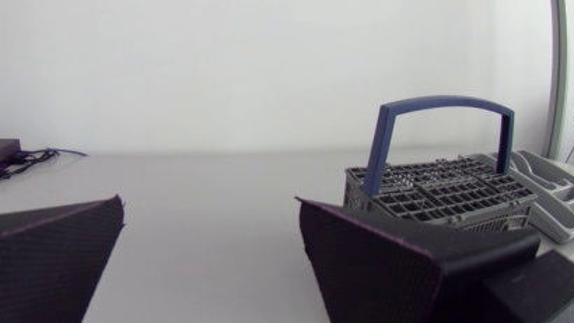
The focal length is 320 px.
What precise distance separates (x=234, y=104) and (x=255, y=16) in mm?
228

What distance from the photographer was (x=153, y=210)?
490 millimetres

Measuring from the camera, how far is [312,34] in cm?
76.3

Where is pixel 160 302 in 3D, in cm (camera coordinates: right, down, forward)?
(-12.7, 15.6, 29.8)

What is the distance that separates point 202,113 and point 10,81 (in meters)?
0.563

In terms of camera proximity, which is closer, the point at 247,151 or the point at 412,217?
the point at 412,217

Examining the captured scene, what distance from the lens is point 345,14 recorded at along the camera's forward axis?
2.513ft

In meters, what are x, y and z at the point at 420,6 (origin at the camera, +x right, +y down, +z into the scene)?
(0.421, -0.437, 0.807)

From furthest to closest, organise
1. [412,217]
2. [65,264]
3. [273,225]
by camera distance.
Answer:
[273,225] > [412,217] > [65,264]

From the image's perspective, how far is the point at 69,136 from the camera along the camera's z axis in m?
0.695

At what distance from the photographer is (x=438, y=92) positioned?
911 mm

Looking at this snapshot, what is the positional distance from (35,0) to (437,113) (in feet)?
4.013

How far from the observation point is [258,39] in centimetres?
73.6

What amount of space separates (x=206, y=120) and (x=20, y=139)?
55.1cm

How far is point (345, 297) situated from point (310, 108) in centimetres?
76.6

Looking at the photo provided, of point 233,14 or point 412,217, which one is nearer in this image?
point 412,217

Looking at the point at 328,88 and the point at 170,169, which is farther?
the point at 328,88

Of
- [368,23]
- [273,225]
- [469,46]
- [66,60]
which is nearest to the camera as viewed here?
[273,225]

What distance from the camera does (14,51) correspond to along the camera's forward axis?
0.577 m

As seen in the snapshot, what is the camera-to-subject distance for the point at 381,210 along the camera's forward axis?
28.9 centimetres

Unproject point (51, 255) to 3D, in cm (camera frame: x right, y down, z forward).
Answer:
(-5.1, 2.3, 5.5)

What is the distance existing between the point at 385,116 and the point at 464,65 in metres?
0.844

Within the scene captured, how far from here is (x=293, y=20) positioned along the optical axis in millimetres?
740
